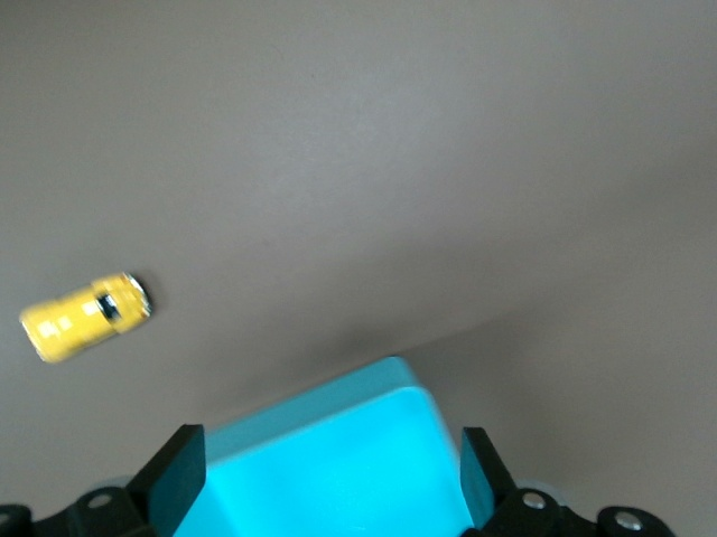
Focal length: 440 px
What is the longest dimension of the yellow beetle car at pixel column 75, row 321, in inches? Digits only.
Answer:
3.9
Find the distance between the yellow beetle car at pixel column 75, row 321 and the camera. Answer in inches. Digits only.
Answer:
14.4
the yellow beetle car at pixel column 75, row 321, width
Answer in inches. Digits only.
Answer:
1.9
